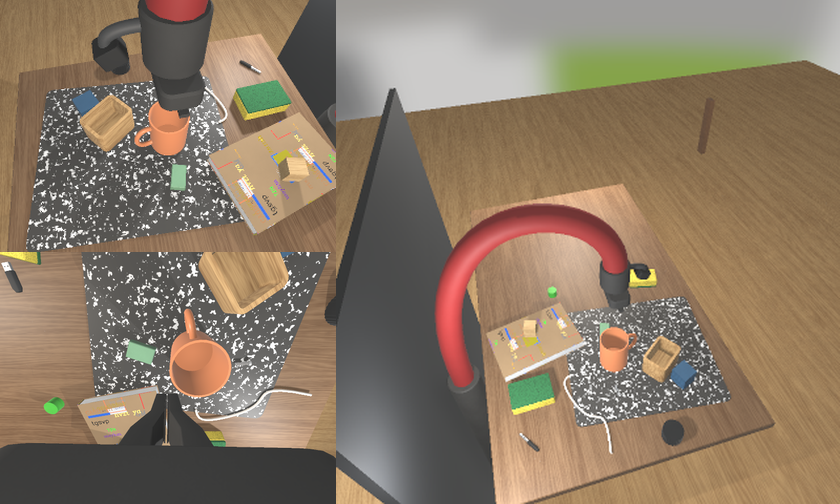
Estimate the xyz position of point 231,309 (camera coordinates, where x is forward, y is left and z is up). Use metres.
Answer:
(0.222, -0.090, 0.096)

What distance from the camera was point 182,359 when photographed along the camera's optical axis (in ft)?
0.988

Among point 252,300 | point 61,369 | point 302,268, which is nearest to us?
point 252,300

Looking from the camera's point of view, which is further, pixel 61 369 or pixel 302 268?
pixel 61 369

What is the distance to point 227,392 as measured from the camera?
0.331m

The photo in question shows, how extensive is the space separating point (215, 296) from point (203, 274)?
0.037 meters

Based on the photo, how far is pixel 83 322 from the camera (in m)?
0.289

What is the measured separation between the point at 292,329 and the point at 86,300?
361 mm

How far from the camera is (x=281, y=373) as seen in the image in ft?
1.021

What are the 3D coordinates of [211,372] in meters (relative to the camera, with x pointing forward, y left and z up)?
(0.267, -0.073, 0.010)

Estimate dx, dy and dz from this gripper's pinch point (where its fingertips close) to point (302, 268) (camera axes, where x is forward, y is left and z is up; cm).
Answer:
(12.8, -20.5, 18.8)

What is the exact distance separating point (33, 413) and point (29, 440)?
94mm

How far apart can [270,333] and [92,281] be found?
1.035 feet

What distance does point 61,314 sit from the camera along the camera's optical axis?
285 mm

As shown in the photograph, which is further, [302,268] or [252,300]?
[302,268]

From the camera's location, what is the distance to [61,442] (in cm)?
41.1

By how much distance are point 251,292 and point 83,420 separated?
0.432 m

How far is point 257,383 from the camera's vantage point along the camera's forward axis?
320 millimetres

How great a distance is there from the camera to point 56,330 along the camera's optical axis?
0.297 m

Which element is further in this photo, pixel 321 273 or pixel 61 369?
pixel 61 369

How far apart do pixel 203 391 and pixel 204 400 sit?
4.61 inches

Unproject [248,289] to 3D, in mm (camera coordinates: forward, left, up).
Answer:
(252, -128, 141)

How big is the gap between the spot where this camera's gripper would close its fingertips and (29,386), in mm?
385

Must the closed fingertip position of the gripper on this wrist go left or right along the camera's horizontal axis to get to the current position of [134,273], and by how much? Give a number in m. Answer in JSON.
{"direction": "left", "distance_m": 0.053}

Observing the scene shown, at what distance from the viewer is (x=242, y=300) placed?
0.822ft

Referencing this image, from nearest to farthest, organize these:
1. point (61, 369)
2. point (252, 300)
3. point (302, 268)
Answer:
point (252, 300)
point (302, 268)
point (61, 369)
